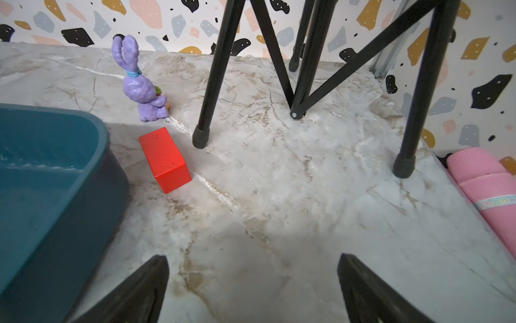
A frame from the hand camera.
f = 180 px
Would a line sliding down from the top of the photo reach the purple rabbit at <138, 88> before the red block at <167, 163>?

Yes.

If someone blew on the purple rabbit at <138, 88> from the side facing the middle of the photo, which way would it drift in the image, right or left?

Left.

